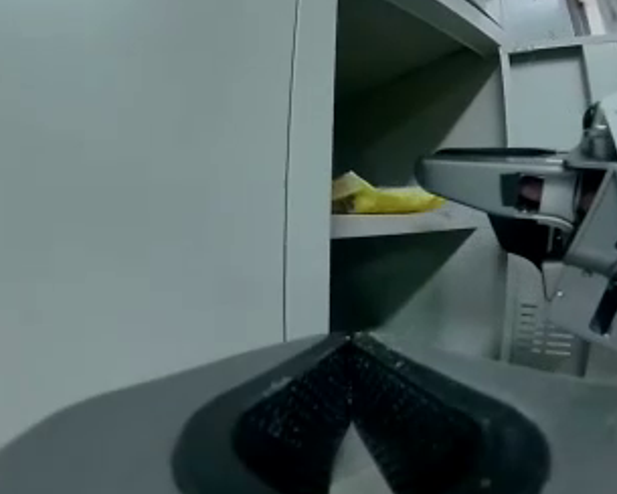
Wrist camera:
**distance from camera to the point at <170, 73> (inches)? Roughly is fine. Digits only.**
5

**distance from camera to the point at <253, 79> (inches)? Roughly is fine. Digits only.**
6

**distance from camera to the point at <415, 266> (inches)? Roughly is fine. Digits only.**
18

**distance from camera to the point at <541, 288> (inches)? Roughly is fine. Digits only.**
12

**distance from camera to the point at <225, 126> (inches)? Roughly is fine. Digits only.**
6

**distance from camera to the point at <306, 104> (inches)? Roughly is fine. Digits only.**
7

